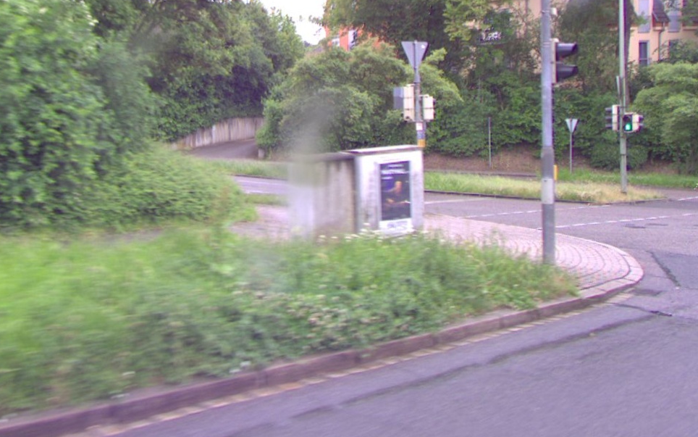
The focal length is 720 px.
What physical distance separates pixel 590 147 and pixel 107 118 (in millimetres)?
37860

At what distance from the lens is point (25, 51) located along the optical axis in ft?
30.8

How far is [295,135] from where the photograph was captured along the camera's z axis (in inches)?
1758

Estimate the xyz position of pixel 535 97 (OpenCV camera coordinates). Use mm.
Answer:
(10845, -7031, 45614)

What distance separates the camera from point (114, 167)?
11253 millimetres

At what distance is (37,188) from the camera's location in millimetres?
9140

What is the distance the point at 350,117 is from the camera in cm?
2965

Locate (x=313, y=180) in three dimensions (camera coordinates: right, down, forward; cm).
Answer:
(-39, -39, 781)

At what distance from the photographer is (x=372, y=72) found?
106ft

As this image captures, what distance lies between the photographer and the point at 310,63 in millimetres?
30714

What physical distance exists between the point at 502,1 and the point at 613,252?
39595mm

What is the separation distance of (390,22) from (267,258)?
4132 centimetres

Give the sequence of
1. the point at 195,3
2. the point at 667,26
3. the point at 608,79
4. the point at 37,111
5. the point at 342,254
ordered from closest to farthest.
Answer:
the point at 342,254 < the point at 37,111 < the point at 195,3 < the point at 608,79 < the point at 667,26

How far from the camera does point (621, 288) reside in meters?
8.96

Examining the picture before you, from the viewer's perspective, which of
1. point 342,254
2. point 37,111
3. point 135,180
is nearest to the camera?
point 342,254

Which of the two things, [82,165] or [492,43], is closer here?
[82,165]

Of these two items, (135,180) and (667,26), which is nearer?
(135,180)

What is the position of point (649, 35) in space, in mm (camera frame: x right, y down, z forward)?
(19962, -12121, 53181)

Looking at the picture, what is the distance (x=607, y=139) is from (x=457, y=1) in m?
11.8

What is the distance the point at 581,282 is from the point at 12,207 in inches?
281

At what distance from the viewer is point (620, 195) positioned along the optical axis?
25777mm

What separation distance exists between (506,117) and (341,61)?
16320mm

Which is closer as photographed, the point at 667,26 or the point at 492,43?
the point at 492,43
